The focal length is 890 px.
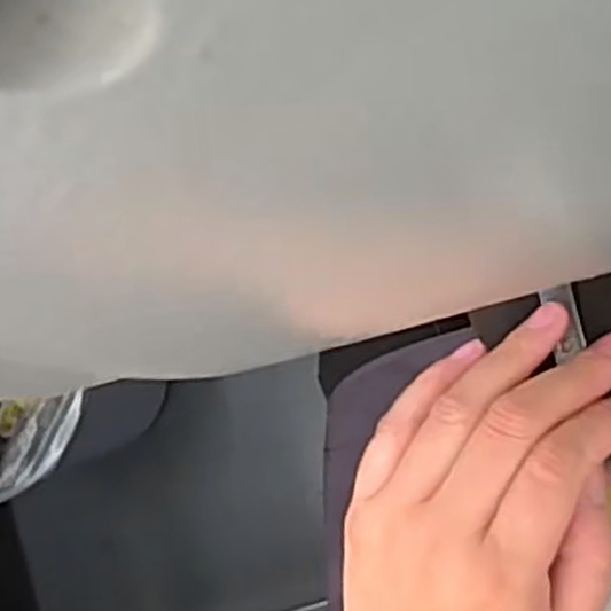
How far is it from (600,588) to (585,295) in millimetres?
91

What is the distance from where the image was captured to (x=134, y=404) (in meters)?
1.174

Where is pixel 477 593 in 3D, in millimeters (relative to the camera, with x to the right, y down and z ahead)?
(47, 79, 233)

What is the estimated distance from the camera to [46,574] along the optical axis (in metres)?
1.186

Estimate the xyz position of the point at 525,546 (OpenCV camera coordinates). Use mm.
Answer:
(60, 66, 232)

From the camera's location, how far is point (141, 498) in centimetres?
118.4

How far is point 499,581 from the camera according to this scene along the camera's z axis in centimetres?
23.1

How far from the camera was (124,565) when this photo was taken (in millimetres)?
1183

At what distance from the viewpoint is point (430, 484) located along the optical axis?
0.817ft

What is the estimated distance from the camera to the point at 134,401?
1.174m

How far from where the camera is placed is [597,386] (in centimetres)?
25.4

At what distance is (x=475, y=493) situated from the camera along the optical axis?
9.51 inches

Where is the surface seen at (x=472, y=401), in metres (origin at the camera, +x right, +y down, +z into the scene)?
(0.049, 0.028, 0.252)
